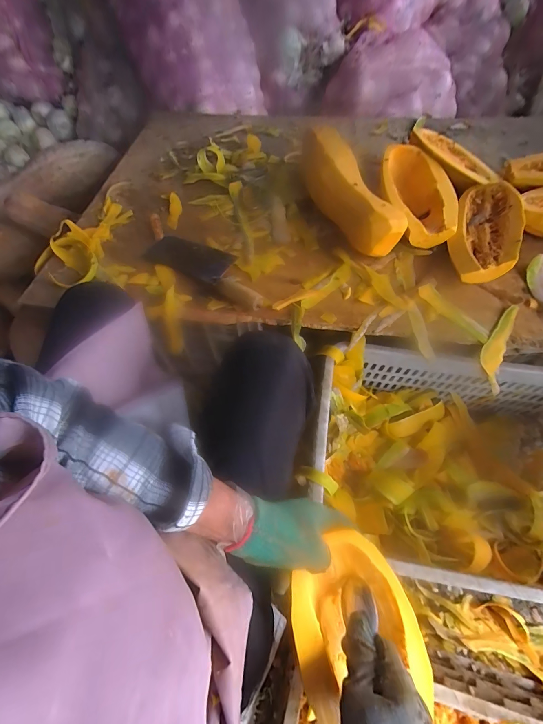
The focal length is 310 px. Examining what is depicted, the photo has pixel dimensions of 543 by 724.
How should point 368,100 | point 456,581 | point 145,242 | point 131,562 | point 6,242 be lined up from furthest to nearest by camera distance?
point 368,100, point 6,242, point 145,242, point 456,581, point 131,562

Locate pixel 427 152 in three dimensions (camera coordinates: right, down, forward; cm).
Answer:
(35.7, -47.9, 71.3)

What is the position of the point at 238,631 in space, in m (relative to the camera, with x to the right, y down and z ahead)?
(-0.029, 0.235, 0.273)

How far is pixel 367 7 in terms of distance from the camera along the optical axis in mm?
1333

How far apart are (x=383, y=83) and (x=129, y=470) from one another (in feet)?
4.542

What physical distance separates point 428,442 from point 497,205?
1.635 ft

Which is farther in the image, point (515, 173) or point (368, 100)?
point (368, 100)

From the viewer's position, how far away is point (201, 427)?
369mm

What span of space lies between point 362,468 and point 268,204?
2.055 feet

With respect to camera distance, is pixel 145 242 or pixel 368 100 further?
pixel 368 100

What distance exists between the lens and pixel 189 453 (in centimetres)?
29.2

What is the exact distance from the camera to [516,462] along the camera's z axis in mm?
685

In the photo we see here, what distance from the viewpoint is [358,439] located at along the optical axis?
28.97 inches

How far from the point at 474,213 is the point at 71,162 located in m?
1.076

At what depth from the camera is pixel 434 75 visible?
1.018 meters

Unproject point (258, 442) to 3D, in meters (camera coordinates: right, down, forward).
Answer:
(-0.016, 0.097, 0.377)

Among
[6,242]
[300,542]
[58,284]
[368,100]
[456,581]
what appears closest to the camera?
[300,542]

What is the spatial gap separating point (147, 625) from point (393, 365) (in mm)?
569

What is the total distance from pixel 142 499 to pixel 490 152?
115.1 cm

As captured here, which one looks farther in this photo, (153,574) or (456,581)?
(456,581)

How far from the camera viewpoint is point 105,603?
169 millimetres

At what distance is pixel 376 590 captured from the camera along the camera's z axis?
1.159 feet

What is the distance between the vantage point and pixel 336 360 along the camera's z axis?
1.983ft
